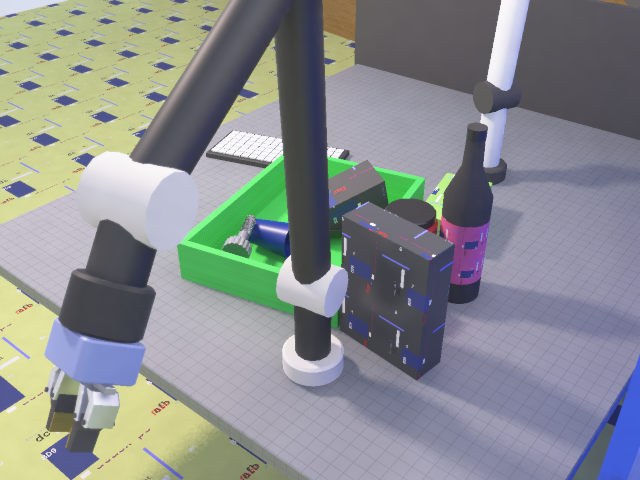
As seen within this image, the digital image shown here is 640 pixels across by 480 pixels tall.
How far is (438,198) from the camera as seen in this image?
1325 mm

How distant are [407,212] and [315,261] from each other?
0.900ft

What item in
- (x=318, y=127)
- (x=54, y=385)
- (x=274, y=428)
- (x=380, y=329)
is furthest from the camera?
(x=380, y=329)

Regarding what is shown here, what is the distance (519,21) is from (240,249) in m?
0.674

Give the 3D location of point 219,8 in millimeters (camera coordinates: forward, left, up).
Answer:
(5290, 757, 1744)

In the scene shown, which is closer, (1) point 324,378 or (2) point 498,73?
(1) point 324,378

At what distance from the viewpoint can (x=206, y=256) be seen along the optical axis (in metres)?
1.165

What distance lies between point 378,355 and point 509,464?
0.252m

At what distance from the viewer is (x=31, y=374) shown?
207.5 cm

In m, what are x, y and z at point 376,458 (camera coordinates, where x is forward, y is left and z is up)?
(0.902, -0.073, -0.281)

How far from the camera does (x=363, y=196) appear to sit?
1.259 m

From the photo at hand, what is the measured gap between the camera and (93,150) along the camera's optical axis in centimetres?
330.4

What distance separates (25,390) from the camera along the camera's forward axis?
2.021 metres

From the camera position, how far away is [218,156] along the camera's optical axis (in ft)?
5.221

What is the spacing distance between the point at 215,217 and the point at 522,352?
56.7cm

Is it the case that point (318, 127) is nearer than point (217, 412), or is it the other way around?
point (318, 127)

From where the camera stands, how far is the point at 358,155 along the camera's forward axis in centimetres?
161.5
